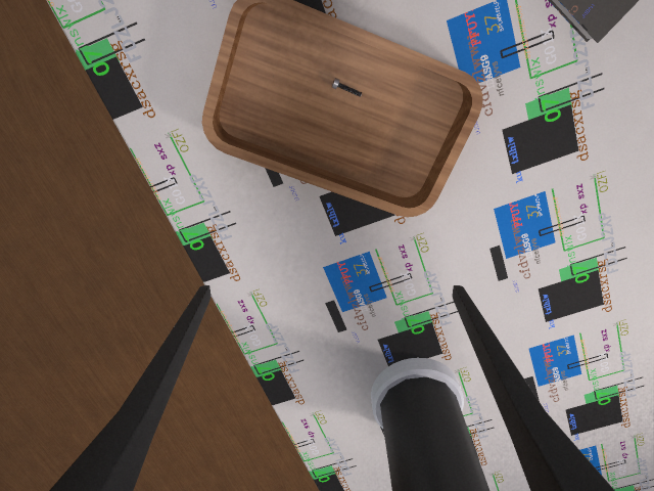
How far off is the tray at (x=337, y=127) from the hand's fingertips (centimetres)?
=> The gap is 23.5 cm.
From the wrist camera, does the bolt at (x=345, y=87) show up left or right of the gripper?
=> Going by the photo, right.
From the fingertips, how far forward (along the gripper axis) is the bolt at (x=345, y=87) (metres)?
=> The bolt at (x=345, y=87): 0.229 m.
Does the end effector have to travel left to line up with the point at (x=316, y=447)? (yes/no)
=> yes
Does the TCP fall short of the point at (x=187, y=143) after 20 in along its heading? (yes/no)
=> no
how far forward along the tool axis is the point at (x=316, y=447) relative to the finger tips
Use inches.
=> Approx. 9.5 in.
